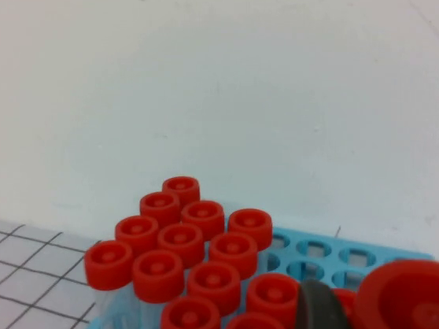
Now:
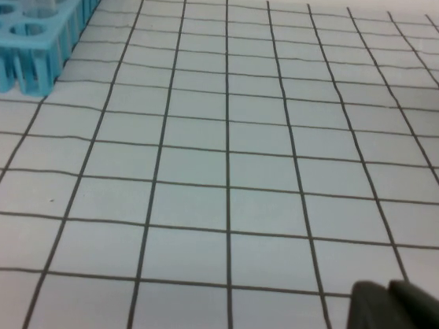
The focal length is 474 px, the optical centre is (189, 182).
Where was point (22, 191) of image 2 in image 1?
out of view
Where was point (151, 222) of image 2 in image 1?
out of view
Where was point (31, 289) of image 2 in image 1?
out of view
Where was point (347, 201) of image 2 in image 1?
out of view
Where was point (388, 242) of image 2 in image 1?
out of view
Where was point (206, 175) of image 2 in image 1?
out of view
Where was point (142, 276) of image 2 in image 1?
out of view
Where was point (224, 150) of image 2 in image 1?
out of view
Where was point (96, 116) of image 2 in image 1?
out of view
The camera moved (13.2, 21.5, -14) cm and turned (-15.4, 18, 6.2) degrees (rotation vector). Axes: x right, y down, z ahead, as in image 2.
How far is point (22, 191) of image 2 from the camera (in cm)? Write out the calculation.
In image 1: out of view, so can't triangulate
Depth ≈ 27.9 cm
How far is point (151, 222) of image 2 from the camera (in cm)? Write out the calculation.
In image 1: out of view, so can't triangulate
Depth ≈ 27.0 cm
